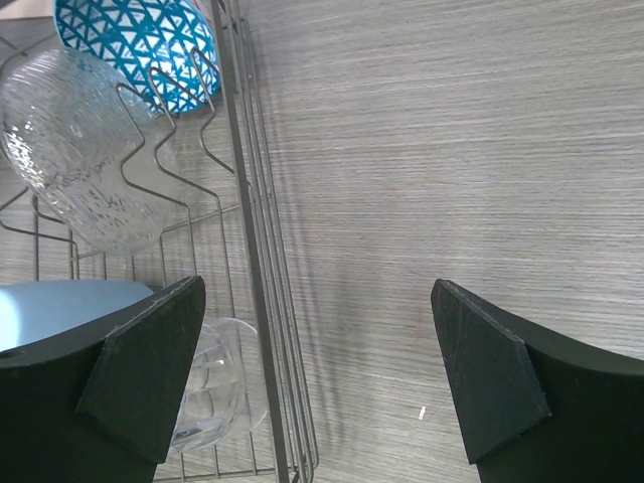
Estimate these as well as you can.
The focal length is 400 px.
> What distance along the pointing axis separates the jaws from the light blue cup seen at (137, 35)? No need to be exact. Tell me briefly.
23 centimeters ahead.
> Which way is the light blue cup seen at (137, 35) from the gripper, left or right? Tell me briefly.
Should be left.
